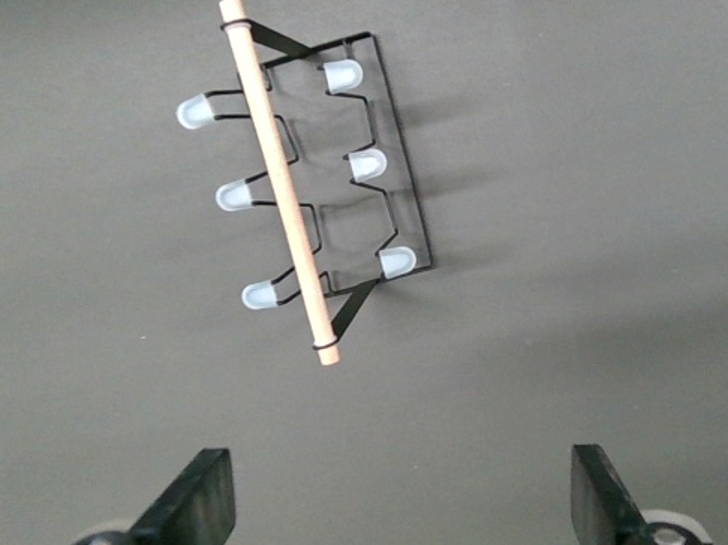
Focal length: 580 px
The lateral and vertical move bringing the gripper in line with the light wooden rod handle at (231, 8) is 4.9 in to the left and 8.2 in up.
To be level with the light wooden rod handle at (231, 8), the gripper must still advance 8.7 in.
